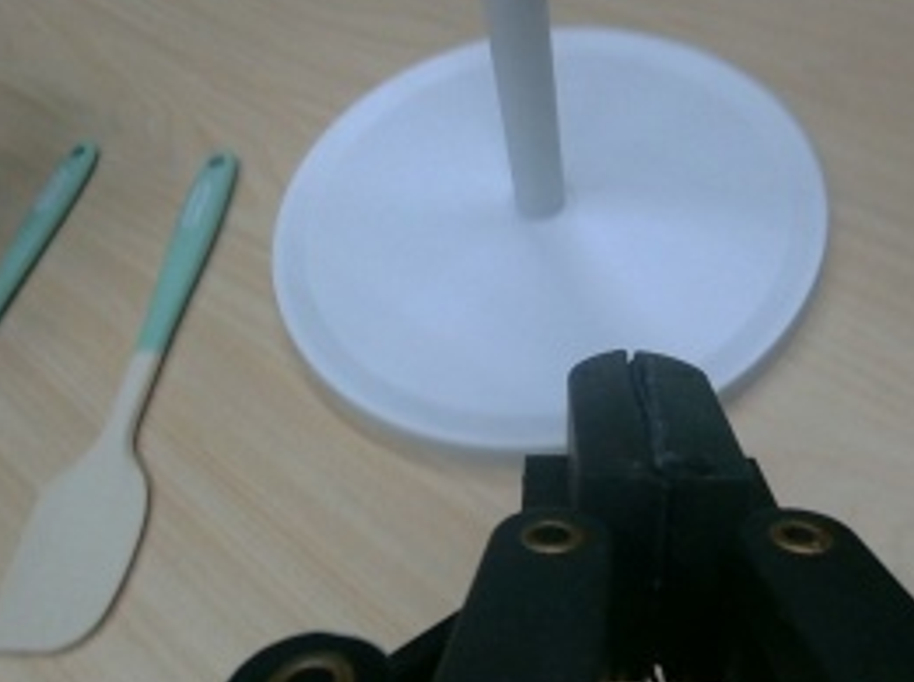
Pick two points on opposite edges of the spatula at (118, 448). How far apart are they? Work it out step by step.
True size ≈ 19.9 cm
Edge pixels: (33, 651), (237, 168)
Size in pixels = sqrt((237 - 33)^2 + (651 - 168)^2) = 524 px
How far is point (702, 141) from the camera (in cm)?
29.7
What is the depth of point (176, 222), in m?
0.319
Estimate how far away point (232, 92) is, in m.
0.362
